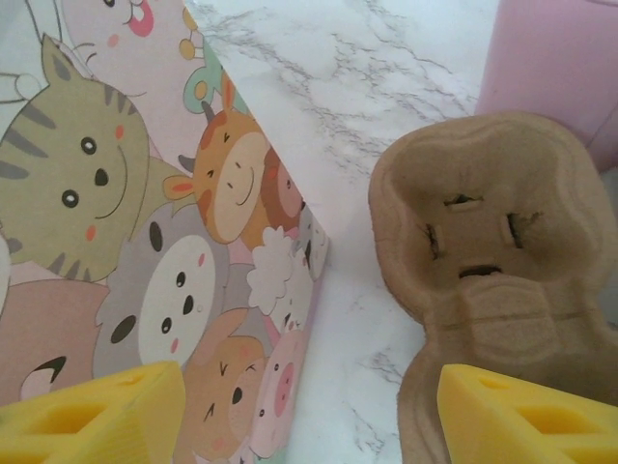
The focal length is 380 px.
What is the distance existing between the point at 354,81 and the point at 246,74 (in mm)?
110

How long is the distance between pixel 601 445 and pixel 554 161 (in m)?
0.163

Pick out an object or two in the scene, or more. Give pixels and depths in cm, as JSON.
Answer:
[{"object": "brown moulded-pulp cup carrier", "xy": [483, 251], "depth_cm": 21.9}]

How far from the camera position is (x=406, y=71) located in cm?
32.3

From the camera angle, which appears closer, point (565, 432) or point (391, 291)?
point (565, 432)

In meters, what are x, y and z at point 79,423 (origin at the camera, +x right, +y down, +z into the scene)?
(-0.044, 0.036, 0.072)

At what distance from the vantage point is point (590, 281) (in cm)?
16.4

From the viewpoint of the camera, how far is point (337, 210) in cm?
29.3

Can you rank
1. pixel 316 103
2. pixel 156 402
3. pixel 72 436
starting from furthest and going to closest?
pixel 316 103 > pixel 156 402 > pixel 72 436

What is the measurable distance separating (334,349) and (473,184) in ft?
0.449

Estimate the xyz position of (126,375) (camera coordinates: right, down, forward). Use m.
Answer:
(-0.040, 0.030, 0.082)

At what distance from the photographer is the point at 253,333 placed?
0.192 m

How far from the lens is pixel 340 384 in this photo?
0.811 ft

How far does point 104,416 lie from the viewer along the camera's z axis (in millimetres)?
65

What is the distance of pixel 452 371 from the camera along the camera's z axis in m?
0.085

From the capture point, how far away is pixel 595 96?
184mm

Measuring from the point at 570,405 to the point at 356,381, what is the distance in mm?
188

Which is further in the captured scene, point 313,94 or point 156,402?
point 313,94
